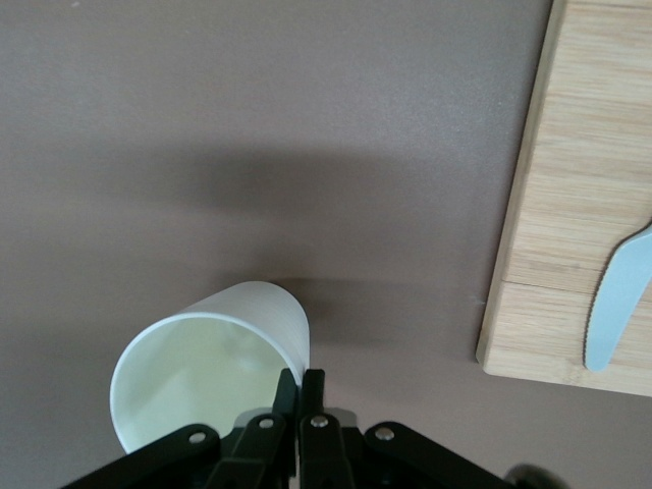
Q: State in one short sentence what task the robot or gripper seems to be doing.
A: The gripper seems to be grasping or handling a cup by its rim.
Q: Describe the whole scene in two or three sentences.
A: A black gripper reaches in from the bottom edge, with its fingers at the rim of a pale cup above a plain grey-brown surface. On the right, a light wooden board is partly in view, with a light blue, blade-shaped utensil lying on it. Soft shadows fall across the surface beyond the cup.
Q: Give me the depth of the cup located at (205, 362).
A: Maybe 205 mm.
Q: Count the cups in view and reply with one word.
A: One
